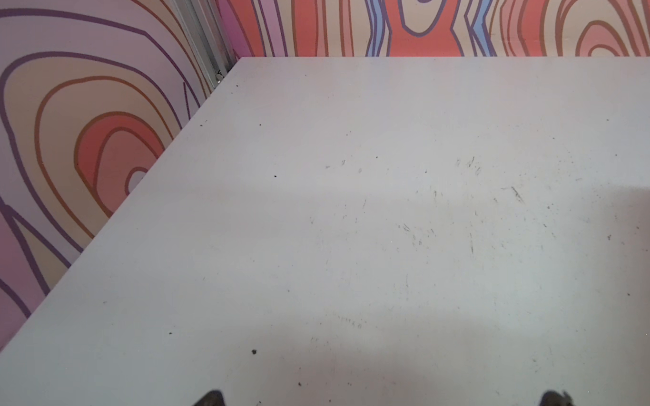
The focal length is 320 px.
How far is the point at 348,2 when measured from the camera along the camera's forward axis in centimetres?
39.8

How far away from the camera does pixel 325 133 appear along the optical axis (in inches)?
12.12

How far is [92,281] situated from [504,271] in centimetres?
27.0

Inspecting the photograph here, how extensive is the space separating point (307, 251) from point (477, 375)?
12.6 cm

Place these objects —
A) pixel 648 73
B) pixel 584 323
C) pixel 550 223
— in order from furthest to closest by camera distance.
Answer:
pixel 648 73, pixel 550 223, pixel 584 323

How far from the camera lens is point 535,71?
1.056 feet

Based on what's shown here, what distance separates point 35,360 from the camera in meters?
0.209

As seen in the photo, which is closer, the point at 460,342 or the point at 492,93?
the point at 460,342

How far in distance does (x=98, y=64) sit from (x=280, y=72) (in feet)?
0.550

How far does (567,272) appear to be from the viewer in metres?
0.168

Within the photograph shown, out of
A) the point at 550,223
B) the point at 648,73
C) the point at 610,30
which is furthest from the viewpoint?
the point at 610,30

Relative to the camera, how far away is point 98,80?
0.337 m

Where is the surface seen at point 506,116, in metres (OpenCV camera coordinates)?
(0.169, -0.076, 0.279)

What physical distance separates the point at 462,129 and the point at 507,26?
0.179 meters

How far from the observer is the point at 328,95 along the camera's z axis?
0.354 meters

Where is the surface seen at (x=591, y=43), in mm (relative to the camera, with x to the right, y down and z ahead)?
(311, -177, 340)

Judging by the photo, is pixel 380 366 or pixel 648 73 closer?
pixel 380 366

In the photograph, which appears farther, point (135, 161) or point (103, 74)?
point (135, 161)

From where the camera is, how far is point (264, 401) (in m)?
0.162

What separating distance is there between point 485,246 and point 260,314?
147mm

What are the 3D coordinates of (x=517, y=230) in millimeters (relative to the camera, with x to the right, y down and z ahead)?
(129, 17, 195)

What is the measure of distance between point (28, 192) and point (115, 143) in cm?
8.4

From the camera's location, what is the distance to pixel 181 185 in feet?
0.959
